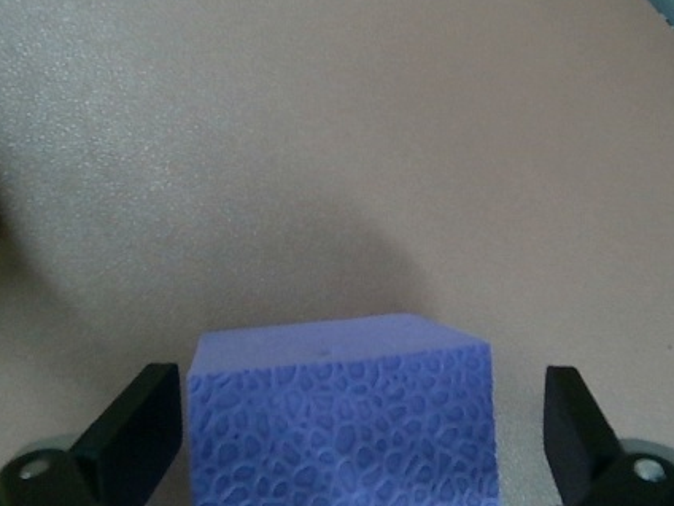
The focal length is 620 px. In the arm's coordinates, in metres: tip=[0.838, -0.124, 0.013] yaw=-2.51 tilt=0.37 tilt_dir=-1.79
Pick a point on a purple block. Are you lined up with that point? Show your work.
Purple block: at (340, 430)
Going straight down, the gripper lands at: (362, 400)
Offset right in the image ≈ -0.014 m
Offset up in the image ≈ 0.005 m (measured in the arm's xy plane; from this camera angle, the point appears below the landing spot)
Image right, in the arm's axes = (cos(yaw), sin(yaw)) = (cos(-2.51), sin(-2.51)) = (-0.807, -0.590)
Image up, in the arm's axes = (-sin(yaw), cos(yaw)) = (0.590, -0.807)
Move = offset right × image right + offset up × image up = -0.014 × (-0.807, -0.590) + 0.005 × (0.590, -0.807) = (0.014, 0.004) m
Target = tip + move = (0.838, -0.124) + (0.014, 0.004) = (0.852, -0.120) m
Distance to move = √(0.014² + 0.004²) = 0.015 m
Lined up (within 0.02 m)? 0.015 < 0.02, so yes
